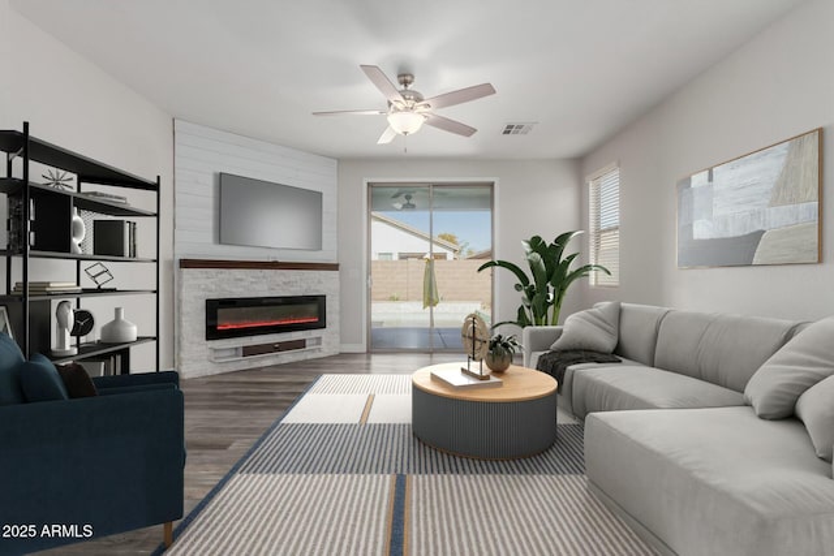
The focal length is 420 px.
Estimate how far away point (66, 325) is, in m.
2.60
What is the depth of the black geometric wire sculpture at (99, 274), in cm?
334.2
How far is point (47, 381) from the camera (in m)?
1.45
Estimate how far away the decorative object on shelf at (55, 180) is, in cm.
284.8
